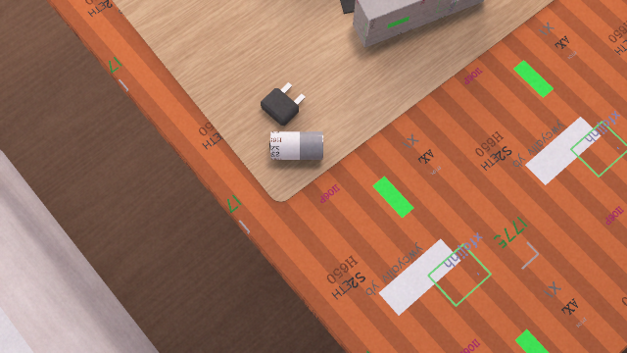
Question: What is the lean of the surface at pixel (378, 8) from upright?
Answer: 90°

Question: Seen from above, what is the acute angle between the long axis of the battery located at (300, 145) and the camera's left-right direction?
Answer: 0°

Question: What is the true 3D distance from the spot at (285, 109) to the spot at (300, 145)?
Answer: 5.6 cm

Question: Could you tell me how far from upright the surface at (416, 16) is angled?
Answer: 0°

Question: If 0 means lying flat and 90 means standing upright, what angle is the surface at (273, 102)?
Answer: 1°

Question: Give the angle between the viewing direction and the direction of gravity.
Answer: 19°

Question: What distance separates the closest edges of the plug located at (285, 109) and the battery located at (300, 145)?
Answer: 1.4 cm

